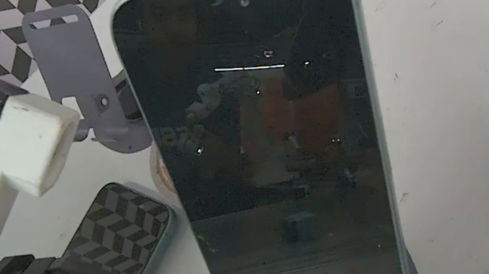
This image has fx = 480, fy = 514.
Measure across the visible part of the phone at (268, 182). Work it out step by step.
Real size ≈ 6.8 cm
Edges: (182, 206), (385, 150)
Size in the image = √((385 - 182)² + (206 - 150)²) = 211 px
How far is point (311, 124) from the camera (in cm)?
13.7
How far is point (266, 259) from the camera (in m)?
0.17
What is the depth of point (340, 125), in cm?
13.5
